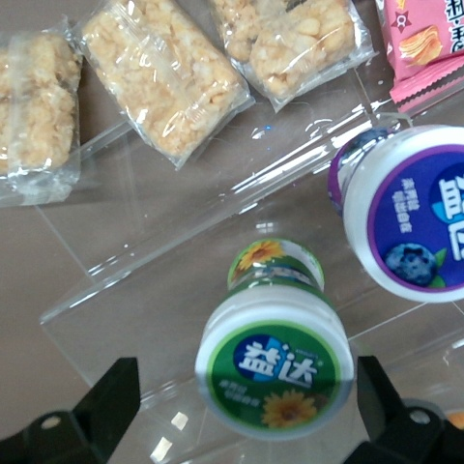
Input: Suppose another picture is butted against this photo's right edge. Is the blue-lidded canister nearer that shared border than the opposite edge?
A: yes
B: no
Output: A
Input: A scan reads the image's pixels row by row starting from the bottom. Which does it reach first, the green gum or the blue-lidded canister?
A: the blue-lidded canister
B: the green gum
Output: B
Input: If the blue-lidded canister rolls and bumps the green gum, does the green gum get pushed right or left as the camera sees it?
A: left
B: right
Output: A
